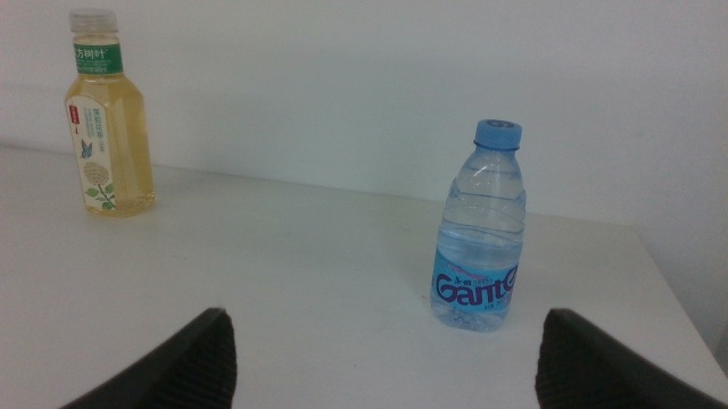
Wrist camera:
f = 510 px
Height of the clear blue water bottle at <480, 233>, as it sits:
6.6 in
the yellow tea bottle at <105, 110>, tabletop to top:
7.9 in
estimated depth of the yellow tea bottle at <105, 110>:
19.8 in
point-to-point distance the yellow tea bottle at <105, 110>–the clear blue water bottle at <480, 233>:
14.8 in
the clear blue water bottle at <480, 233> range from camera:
14.8 in
